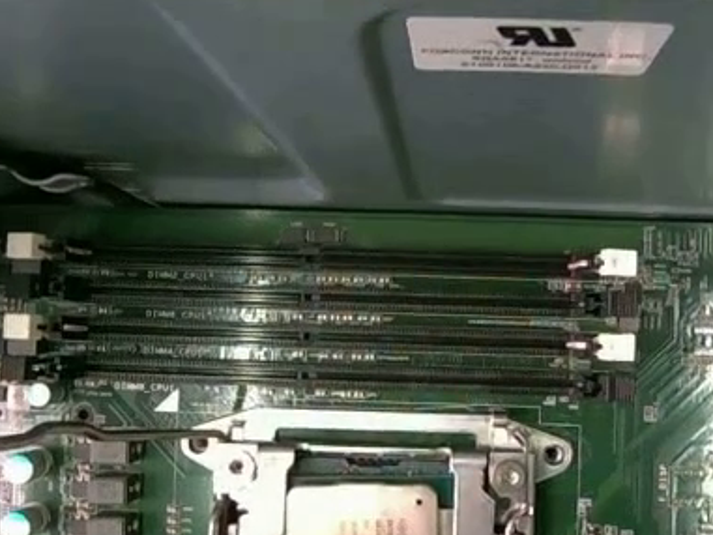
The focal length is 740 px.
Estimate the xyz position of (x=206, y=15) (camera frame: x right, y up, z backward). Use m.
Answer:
(-0.017, 0.029, -0.088)

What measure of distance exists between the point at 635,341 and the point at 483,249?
0.153ft

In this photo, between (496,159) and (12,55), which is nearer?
(12,55)

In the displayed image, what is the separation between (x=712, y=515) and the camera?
0.182 meters

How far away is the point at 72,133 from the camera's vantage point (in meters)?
0.154

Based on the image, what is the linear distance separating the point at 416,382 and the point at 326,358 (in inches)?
0.97

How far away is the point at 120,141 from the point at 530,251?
10.2 centimetres

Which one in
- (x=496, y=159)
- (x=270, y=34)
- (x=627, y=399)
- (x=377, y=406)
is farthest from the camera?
(x=377, y=406)

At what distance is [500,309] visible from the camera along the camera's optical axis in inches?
7.54

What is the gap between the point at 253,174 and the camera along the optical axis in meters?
0.179

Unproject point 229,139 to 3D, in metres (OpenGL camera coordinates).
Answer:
(-0.024, 0.024, -0.147)

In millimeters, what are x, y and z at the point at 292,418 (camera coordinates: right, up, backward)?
(-16, -40, -197)

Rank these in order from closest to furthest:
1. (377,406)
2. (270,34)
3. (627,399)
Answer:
(270,34) → (627,399) → (377,406)

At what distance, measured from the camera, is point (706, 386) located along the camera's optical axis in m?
0.185

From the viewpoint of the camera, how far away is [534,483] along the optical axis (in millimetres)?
188

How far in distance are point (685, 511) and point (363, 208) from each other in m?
0.117

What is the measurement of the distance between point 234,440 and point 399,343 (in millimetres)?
50

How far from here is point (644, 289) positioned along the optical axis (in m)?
0.190

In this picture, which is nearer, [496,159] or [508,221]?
[496,159]

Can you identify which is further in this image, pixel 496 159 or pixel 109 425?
pixel 109 425

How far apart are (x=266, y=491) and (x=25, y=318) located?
0.073 metres

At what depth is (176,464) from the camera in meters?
0.201

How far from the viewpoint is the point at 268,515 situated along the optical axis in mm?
189
